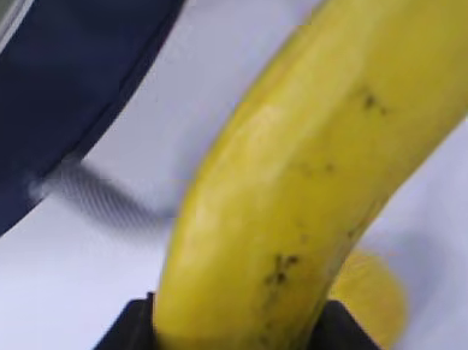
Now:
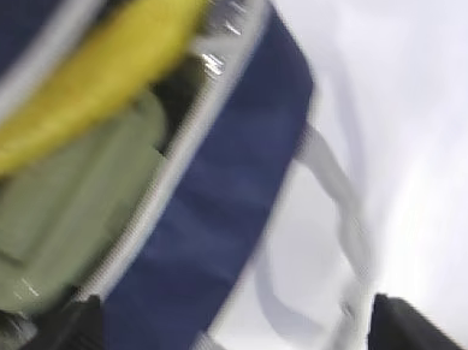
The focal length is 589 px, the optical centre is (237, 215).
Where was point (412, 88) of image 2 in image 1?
out of view
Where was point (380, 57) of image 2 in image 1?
out of view
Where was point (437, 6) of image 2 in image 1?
out of view
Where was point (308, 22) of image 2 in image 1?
out of view
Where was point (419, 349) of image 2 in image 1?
on the gripper
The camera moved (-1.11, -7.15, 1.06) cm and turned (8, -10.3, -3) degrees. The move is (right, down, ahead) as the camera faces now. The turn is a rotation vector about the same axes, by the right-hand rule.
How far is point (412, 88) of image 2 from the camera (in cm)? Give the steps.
Match in image 1: out of view, so can't triangulate
Depth ≈ 31.6 cm
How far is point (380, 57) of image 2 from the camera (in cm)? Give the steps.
Match in image 1: out of view, so can't triangulate
Depth ≈ 32.0 cm
